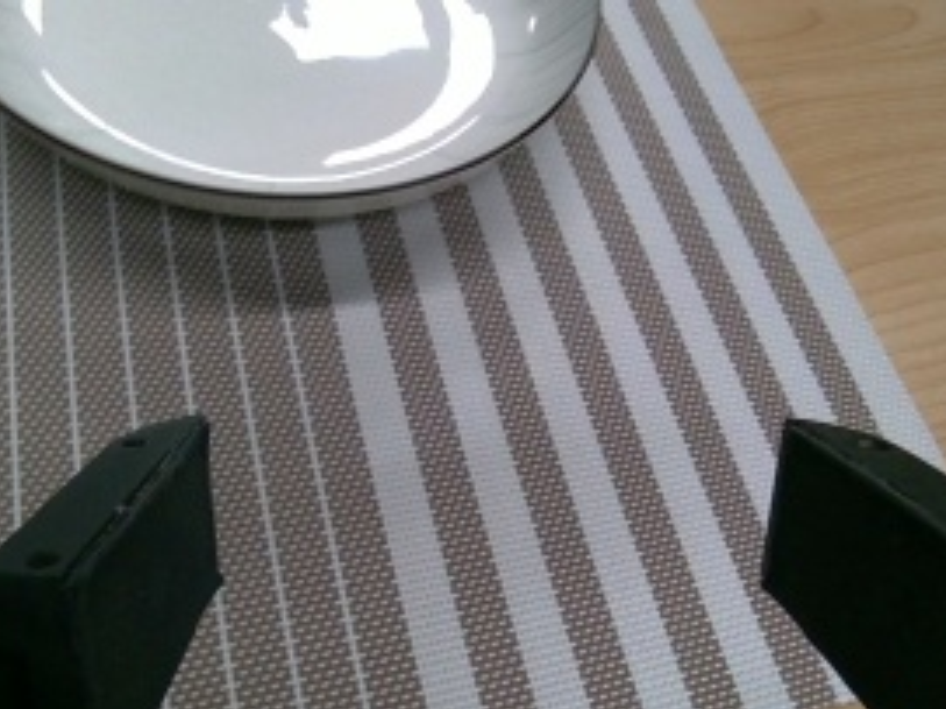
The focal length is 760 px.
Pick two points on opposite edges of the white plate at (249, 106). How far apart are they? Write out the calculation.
True size ≈ 13.2 cm
Edges: (5, 108), (556, 108)
Apparent size = 556 - 5 = 551 px
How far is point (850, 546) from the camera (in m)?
0.079
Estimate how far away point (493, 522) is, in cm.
17.4
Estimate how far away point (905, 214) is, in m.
0.238
